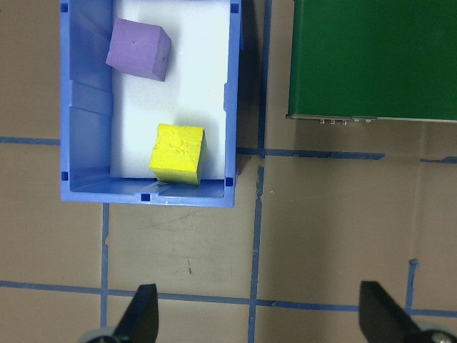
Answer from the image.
Which border of the frame, right or left, lies furthest from the purple block at [138, 50]?
Right.
If detections are sorted by top-left-origin y in descending order, which comes first, the purple block at [138, 50] or the yellow block at [178, 153]?
The yellow block.
